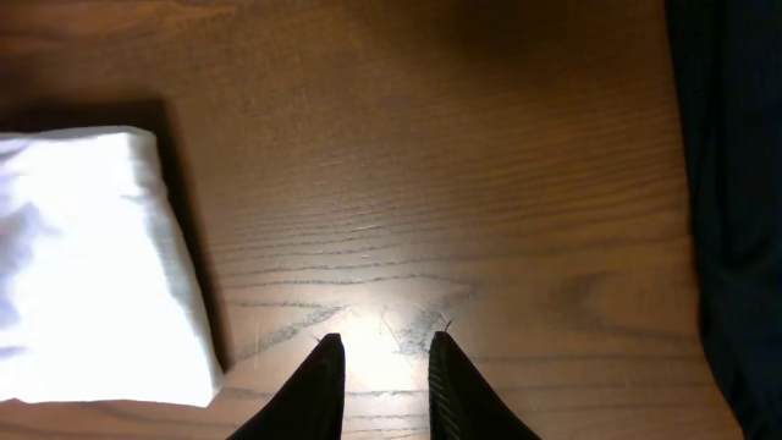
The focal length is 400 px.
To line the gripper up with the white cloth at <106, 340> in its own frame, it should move 18.9 cm left and 11.2 cm down.
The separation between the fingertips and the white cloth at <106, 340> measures 25.6 cm.
